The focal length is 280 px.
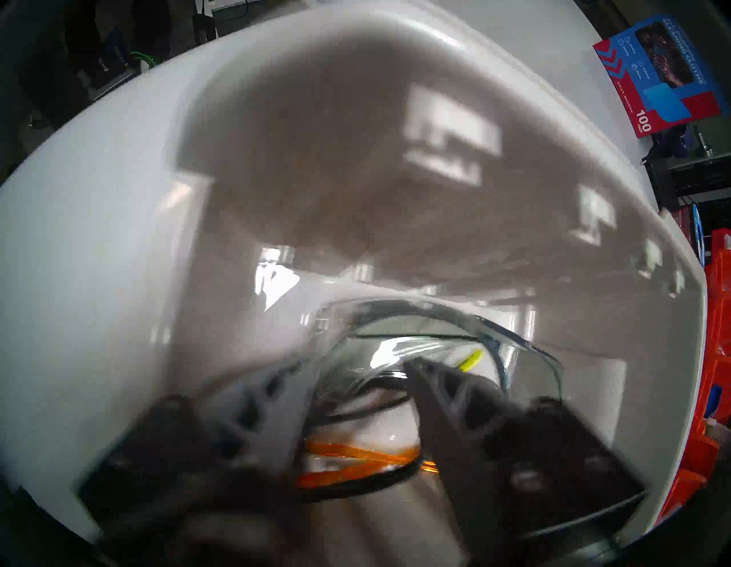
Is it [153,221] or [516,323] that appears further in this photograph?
[516,323]

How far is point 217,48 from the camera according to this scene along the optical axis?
0.138 m

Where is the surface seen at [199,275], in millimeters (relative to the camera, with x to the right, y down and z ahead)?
(-79, -3, 131)

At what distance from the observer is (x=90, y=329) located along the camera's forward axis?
0.110 m

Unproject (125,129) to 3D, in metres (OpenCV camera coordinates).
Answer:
(-0.123, -0.079, 0.119)

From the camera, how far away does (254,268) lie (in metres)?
0.141

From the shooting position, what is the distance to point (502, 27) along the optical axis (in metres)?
0.239

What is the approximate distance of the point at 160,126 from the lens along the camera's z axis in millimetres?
126

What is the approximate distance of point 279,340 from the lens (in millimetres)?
143

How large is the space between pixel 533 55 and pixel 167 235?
39.0cm

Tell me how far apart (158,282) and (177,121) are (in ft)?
0.278

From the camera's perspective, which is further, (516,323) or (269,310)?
(516,323)

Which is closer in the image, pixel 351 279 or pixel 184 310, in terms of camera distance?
pixel 184 310

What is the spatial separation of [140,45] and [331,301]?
125.0cm

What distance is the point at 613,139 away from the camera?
0.312 metres

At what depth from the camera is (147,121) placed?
0.124 m

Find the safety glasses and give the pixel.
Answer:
(455, 349)
